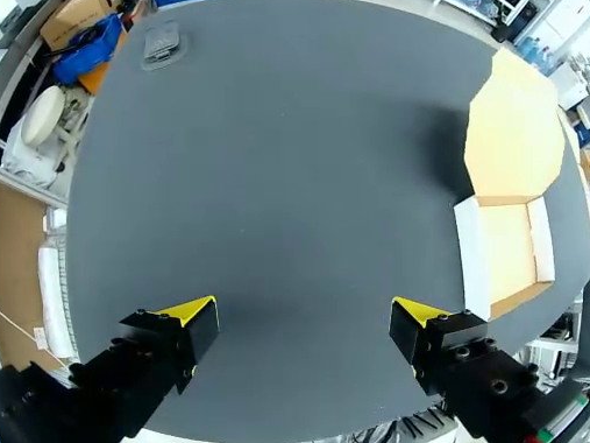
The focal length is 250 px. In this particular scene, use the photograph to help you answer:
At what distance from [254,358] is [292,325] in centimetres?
5.2

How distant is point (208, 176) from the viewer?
0.24 metres

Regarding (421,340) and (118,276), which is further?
(118,276)

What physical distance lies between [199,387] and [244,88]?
13.66 inches

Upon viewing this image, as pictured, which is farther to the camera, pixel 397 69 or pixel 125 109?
pixel 397 69

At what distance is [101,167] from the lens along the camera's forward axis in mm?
235

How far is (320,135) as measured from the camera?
0.863ft

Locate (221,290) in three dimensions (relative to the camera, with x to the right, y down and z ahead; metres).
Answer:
(-0.071, 0.067, 0.223)

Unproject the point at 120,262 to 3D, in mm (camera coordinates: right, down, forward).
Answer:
(-191, 46, 217)

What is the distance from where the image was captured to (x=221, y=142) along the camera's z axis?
9.93 inches

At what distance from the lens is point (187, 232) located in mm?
231

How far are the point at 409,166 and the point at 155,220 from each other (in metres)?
0.29

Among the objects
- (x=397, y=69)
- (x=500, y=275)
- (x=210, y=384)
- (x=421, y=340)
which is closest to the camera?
(x=421, y=340)

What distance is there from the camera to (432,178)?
26.5cm

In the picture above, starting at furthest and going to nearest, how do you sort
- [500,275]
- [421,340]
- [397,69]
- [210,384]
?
[397,69] → [500,275] → [210,384] → [421,340]

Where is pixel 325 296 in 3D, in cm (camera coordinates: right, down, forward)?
(2.9, 7.3, 23.0)

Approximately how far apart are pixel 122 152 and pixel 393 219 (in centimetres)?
33.1

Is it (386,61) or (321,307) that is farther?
(386,61)

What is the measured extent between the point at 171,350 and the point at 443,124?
0.38m

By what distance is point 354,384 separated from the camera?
0.21 metres

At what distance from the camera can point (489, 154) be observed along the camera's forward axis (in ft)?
0.65

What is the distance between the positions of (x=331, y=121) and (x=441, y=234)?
0.19 m

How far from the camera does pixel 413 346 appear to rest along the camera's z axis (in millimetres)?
78
